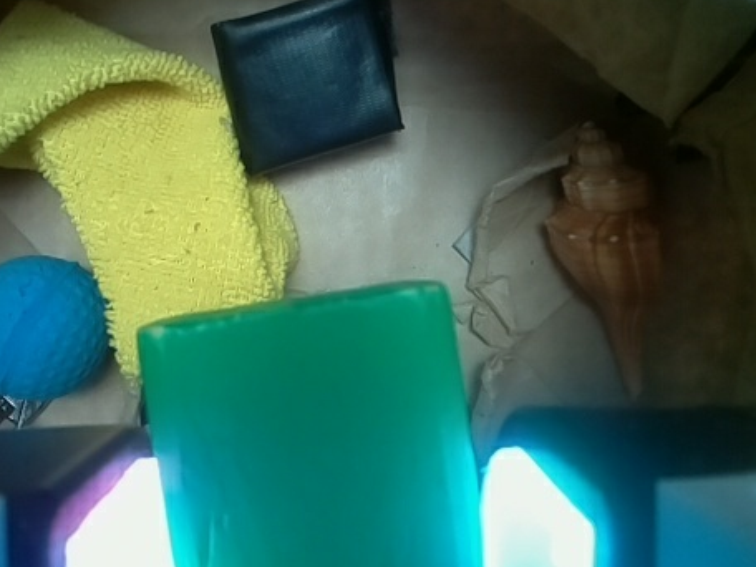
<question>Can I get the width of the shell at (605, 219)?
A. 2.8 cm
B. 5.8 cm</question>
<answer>A.</answer>
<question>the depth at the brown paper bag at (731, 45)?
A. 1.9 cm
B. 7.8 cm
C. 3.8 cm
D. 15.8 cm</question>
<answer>B.</answer>
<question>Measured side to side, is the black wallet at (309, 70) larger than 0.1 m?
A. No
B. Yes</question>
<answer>A.</answer>
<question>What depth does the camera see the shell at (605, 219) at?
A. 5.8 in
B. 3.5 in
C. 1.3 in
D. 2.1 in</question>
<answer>A.</answer>
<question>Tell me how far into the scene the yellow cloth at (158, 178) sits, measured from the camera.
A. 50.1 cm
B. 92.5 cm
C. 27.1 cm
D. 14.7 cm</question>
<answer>D.</answer>
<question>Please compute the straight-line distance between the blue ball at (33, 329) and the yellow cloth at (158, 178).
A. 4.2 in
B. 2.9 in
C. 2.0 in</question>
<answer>C.</answer>
